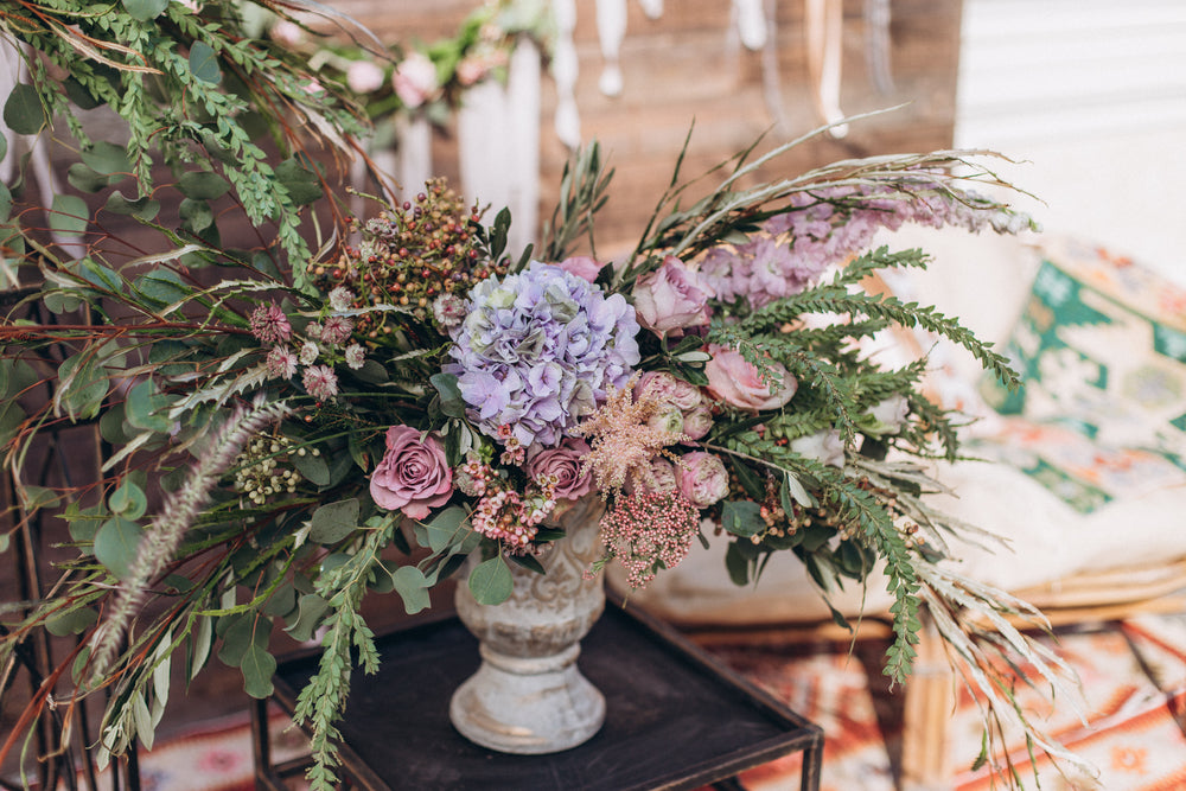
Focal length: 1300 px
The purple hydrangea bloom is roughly 6.1 inches across.
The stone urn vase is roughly 6.3 inches across.
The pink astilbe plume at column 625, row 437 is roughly 3.2 inches across.
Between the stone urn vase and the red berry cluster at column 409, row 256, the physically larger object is the stone urn vase.
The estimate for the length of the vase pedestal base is 6.1 inches.
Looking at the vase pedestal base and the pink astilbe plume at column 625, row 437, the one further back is the vase pedestal base.
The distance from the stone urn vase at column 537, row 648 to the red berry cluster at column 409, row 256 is 16.3 inches.
